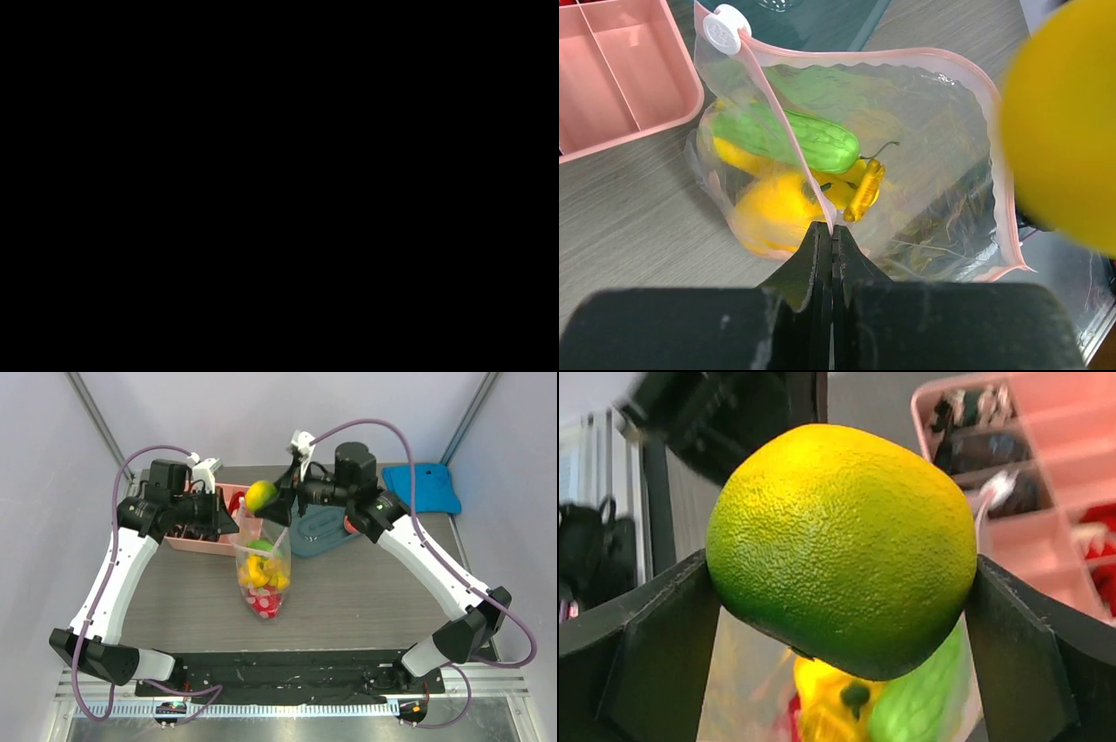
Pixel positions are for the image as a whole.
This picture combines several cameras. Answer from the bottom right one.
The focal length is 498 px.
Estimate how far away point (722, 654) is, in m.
0.53
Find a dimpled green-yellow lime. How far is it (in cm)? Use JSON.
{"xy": [843, 548], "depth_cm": 10.9}
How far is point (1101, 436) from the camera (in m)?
0.58
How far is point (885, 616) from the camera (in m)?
0.11
